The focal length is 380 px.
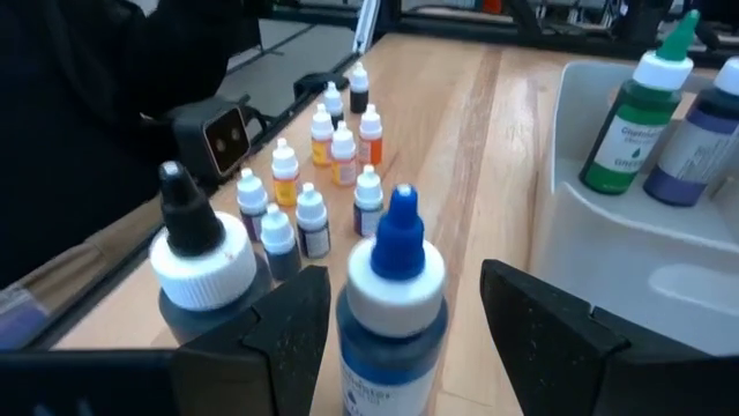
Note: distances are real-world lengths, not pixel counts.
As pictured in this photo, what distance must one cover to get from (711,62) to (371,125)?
20.30 inches

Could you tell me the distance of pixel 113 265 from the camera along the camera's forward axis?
0.224m

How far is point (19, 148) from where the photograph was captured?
425mm

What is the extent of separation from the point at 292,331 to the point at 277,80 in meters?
2.687

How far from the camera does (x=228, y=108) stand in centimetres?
27.3

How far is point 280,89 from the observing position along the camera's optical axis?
2405mm

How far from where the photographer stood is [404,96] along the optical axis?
41.7 centimetres

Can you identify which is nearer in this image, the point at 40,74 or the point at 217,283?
the point at 217,283

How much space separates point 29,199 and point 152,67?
11.24 inches

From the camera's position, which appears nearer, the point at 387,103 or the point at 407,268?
the point at 407,268

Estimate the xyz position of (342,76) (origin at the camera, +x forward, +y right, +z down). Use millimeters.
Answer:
(438, -34, -156)

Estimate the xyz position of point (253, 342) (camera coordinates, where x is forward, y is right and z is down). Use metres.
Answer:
(0.060, -0.019, 0.021)

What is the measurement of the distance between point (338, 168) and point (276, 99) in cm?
217.7

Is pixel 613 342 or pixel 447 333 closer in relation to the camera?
pixel 613 342

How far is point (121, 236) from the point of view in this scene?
0.491 metres

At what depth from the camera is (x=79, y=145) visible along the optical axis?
48.2cm

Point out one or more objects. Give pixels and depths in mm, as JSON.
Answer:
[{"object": "blue-tipped bottle", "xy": [393, 288], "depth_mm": 96}, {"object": "black-tipped bottle", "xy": [198, 250], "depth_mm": 102}]

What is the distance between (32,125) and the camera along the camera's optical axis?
0.437 m
